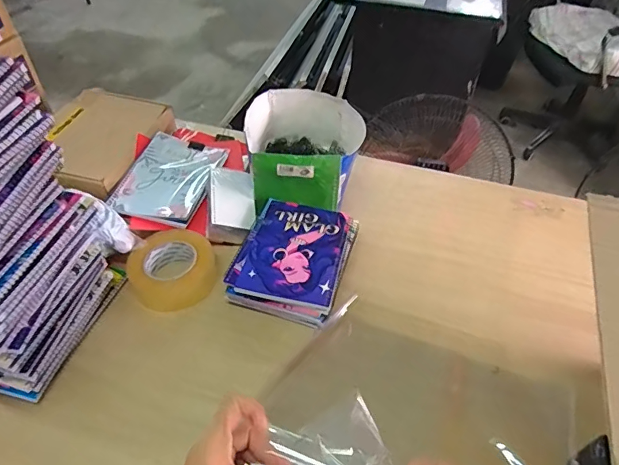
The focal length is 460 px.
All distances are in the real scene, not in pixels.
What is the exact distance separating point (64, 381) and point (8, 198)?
0.31 meters

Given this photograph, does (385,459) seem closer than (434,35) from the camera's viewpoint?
Yes

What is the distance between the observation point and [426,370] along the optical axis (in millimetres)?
670

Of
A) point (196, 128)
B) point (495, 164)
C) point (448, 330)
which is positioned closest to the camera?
point (448, 330)

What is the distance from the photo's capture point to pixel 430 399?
63.6cm

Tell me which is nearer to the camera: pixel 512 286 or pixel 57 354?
pixel 57 354

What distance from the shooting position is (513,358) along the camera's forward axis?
0.70m

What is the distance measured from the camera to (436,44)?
225.8 cm

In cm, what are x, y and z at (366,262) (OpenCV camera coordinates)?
(10.0, 5.3, 81.1)

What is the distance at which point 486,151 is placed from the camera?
3.916 ft

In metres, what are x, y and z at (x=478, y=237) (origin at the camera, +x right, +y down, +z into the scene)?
(0.327, 0.011, 0.885)

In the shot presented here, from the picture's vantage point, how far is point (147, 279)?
28.97 inches

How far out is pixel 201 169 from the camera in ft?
3.03

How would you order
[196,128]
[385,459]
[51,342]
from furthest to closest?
1. [196,128]
2. [51,342]
3. [385,459]

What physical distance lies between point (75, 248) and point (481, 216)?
73.7 centimetres

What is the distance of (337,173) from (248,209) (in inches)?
6.98

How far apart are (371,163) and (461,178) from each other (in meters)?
0.20

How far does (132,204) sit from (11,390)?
1.210 ft

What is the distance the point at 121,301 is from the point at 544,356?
0.66 metres

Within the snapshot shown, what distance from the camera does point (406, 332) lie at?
0.72m

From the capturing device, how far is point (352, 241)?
2.605 ft

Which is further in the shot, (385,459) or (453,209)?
(453,209)

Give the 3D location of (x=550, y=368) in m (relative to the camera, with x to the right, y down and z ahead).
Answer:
(0.356, 0.201, 0.676)
